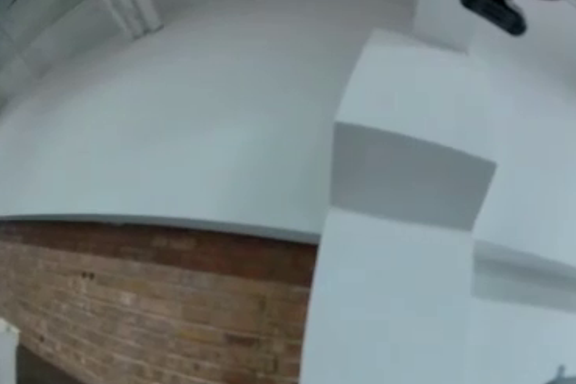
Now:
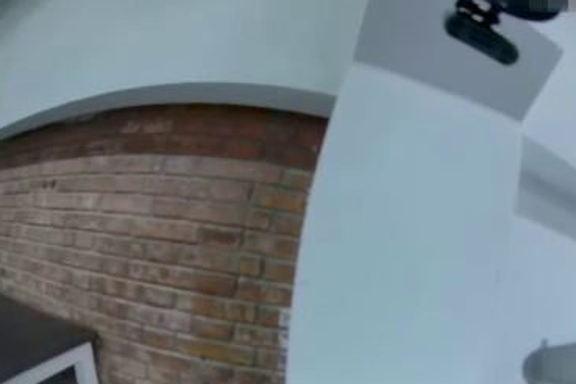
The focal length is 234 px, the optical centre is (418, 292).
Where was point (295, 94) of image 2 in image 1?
[290, 232]
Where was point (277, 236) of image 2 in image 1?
[286, 340]
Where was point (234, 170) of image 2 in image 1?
[249, 288]
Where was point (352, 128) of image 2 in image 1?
[332, 268]
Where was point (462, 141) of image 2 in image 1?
[419, 262]
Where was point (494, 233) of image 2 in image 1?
[452, 332]
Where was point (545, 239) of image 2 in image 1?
[516, 314]
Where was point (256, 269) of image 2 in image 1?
[271, 366]
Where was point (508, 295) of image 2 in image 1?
[485, 370]
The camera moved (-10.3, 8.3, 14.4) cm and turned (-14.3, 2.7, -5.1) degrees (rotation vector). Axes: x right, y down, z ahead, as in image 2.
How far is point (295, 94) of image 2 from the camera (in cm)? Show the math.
Match in image 1: (290, 232)
Lens distortion: too large to triangulate
Depth by eye ≈ 38.3 cm
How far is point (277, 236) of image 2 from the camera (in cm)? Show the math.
Match in image 1: (286, 340)
Lens distortion: too large to triangulate
Depth by eye ≈ 51.6 cm
